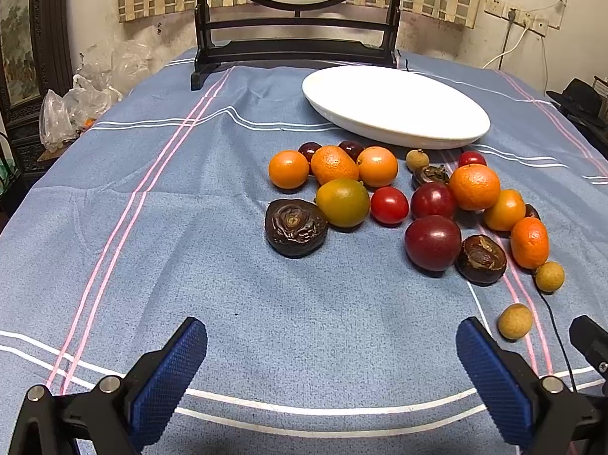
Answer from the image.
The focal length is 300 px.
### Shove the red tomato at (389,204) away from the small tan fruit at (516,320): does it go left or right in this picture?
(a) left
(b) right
(a) left

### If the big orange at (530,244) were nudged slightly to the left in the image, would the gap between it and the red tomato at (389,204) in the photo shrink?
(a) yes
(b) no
(a) yes

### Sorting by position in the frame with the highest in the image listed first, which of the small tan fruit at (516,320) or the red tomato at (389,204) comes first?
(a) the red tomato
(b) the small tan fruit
(a) the red tomato

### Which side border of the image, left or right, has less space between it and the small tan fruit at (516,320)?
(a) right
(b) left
(a) right

